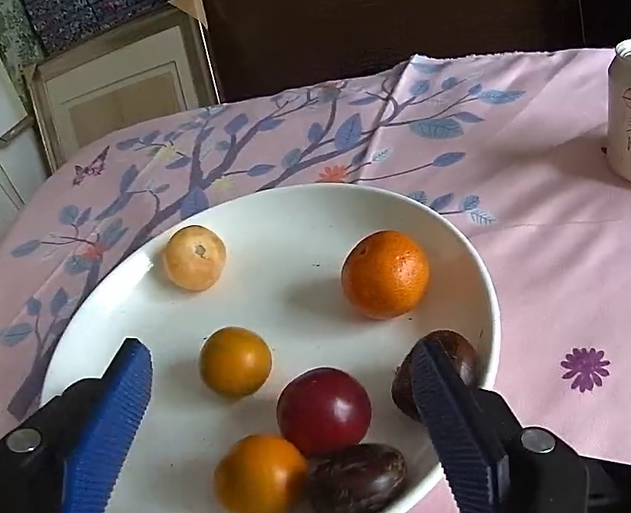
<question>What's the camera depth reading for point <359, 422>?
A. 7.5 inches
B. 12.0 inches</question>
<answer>A. 7.5 inches</answer>
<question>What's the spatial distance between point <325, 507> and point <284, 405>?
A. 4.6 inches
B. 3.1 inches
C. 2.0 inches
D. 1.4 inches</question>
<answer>C. 2.0 inches</answer>
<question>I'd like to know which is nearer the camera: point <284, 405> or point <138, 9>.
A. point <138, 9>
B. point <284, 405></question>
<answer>B. point <284, 405></answer>
